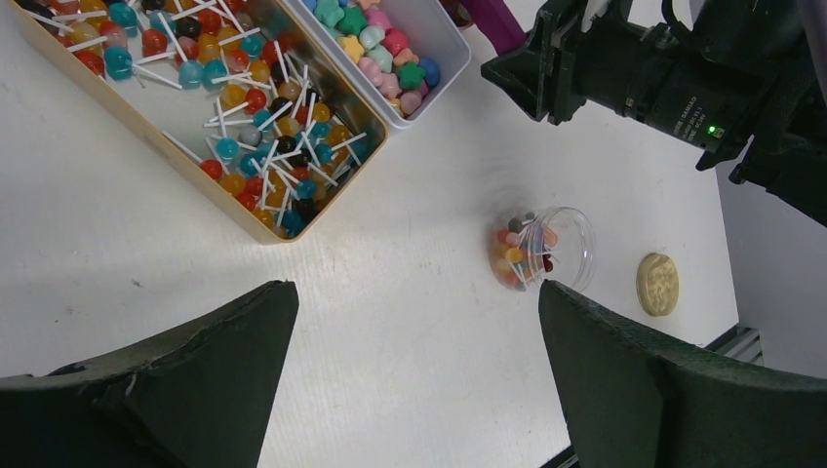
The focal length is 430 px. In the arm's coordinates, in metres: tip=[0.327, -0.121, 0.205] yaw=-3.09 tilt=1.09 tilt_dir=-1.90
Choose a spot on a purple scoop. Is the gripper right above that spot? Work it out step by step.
Purple scoop: at (512, 34)
Going straight down, the gripper lands at: (265, 282)
Error right in the picture ≈ 0.172 m
Error up in the picture ≈ 0.207 m
Picture right, in the arm's axes = (cos(yaw), sin(yaw)) = (cos(-3.09), sin(-3.09)) = (-0.999, -0.052)
Picture up, in the arm's axes = (-sin(yaw), cos(yaw)) = (0.052, -0.999)
Move = error right × picture right + error up × picture up = 0.172 × (-0.999, -0.052) + 0.207 × (0.052, -0.999) = (-0.161, -0.216) m
Goal = tip + move = (0.327, -0.121) + (-0.161, -0.216) = (0.166, -0.337) m
Length of the move = √((-0.161)² + (-0.216)²) = 0.269 m
Lined up (within 0.02 m)? 0.269 ≥ 0.02, so no
